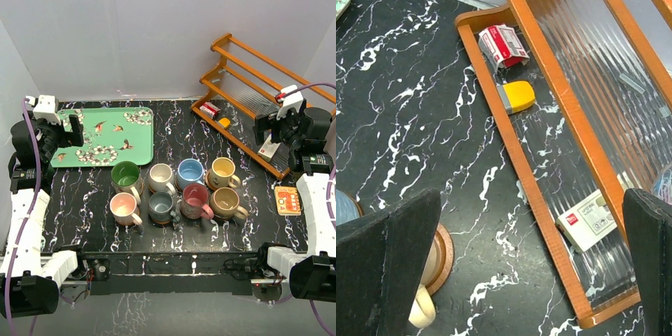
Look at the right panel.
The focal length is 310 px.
Q1. If we only count the gripper's forward direction, how far is the red-white box at <501, 44> from the fingertips?
A1. 37 centimetres.

Q2. In image terms, is the white box at <587, 219> left of the end effector? Reply YES or NO.
A2. NO.

Q3. How much does the wrist need to advance for the fingertips to be even with the white box at <587, 219>?
A3. 11 centimetres.

